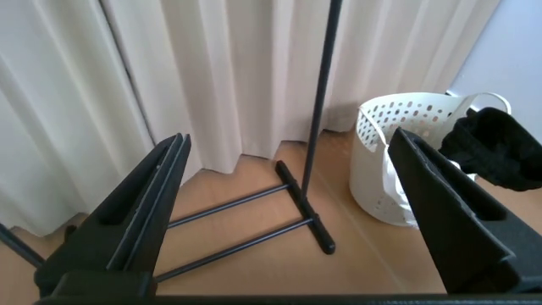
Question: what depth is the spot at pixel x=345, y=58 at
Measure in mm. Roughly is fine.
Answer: 1035 mm.

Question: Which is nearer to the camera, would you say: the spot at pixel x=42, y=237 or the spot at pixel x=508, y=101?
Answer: The spot at pixel x=42, y=237.

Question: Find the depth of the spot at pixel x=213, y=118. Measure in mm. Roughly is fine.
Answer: 908 mm.

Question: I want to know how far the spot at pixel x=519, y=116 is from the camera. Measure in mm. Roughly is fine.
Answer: 1167 mm.

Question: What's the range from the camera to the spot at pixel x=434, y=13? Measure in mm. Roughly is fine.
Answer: 1031 mm.

